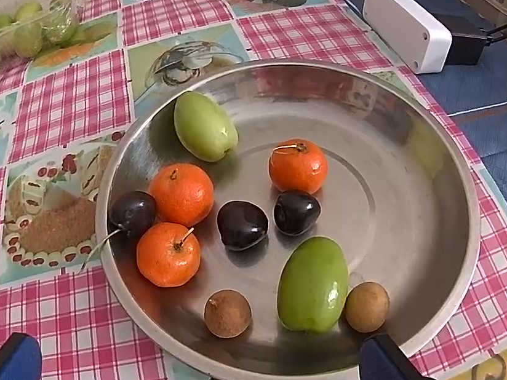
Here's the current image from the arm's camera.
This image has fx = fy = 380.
In this image, the depth of the round metal tray is roughly 22.2 cm.
In this image, the depth of the small brown fruit at column 228, row 310 is roughly 18.6 cm.
The breadth of the small brown fruit at column 228, row 310 is about 2.4 cm.
